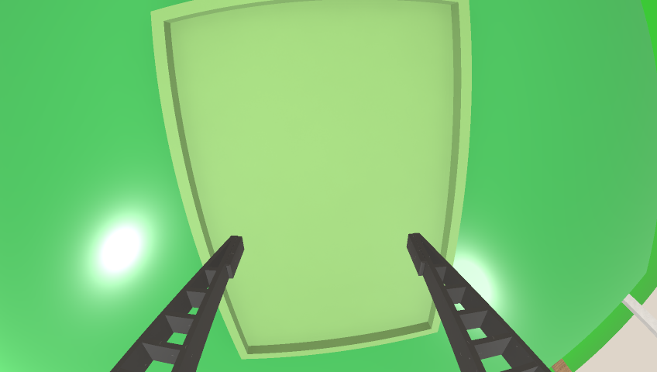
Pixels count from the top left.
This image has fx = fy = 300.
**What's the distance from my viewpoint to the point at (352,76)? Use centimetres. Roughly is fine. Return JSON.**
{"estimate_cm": 16}

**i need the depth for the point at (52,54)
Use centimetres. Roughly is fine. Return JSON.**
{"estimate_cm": 13}

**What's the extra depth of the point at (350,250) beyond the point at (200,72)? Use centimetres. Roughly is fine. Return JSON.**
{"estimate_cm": 5}

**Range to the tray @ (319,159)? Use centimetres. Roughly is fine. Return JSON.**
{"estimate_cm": 18}

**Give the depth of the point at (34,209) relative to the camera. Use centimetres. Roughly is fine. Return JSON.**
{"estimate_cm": 16}

